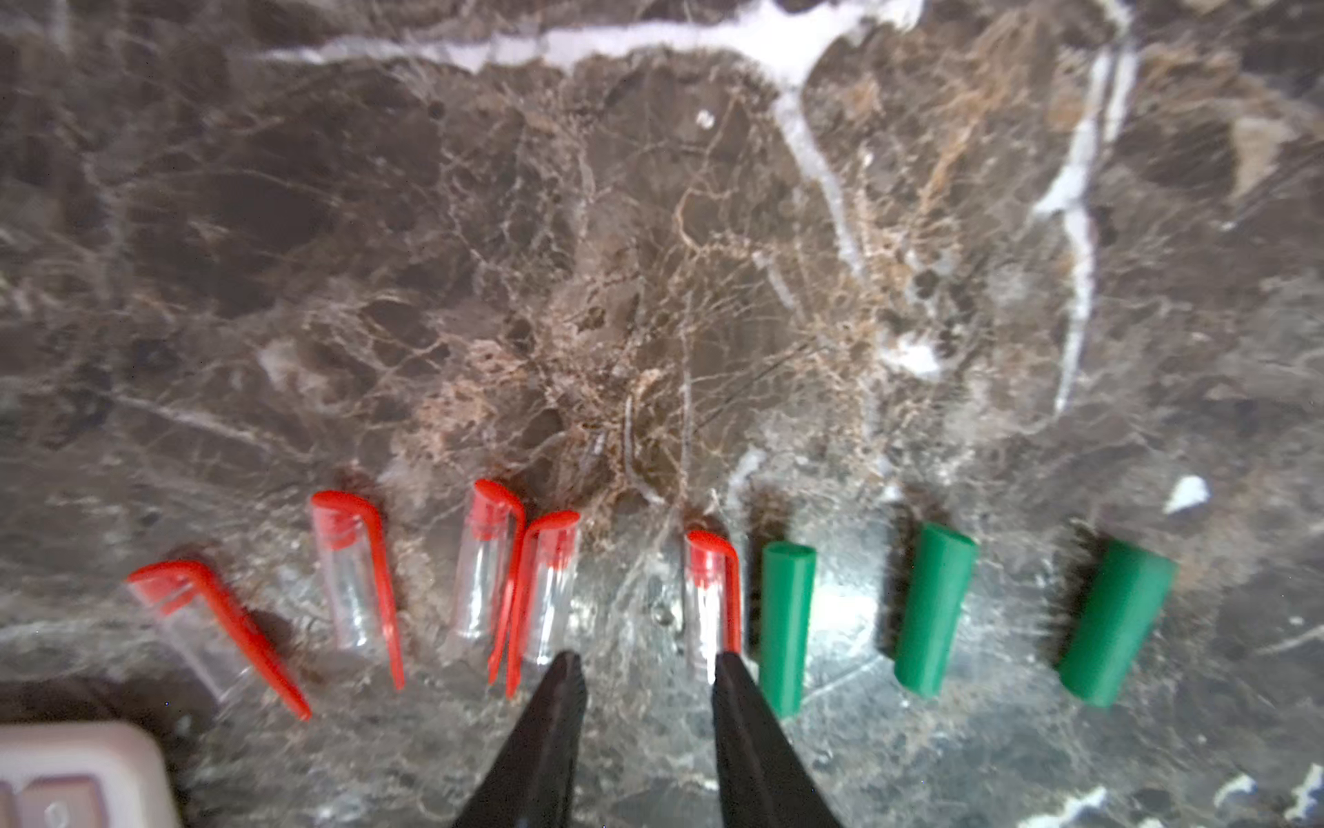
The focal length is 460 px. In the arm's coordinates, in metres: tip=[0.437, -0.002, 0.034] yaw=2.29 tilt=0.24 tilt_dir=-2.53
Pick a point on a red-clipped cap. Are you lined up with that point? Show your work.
Red-clipped cap: at (705, 595)
Going straight down, the gripper lands at: (637, 598)
Error right in the image: about 0.018 m
Error up in the image: about 0.002 m
Image right, in the arm's axes = (cos(yaw), sin(yaw)) = (cos(2.29), sin(2.29)) = (-0.659, 0.752)
Image up, in the arm's axes = (-sin(yaw), cos(yaw)) = (-0.752, -0.659)
Move = error right * image right + error up * image up = 0.018 * (-0.659, 0.752) + 0.002 * (-0.752, -0.659) = (-0.013, 0.012) m
New position = tip + move = (0.437, -0.002) + (-0.013, 0.012) = (0.424, 0.010) m
Length of the move = sqrt((-0.013)^2 + 0.012^2) = 0.018 m
Lined up (within 0.02 m)? 0.018 < 0.02, so yes
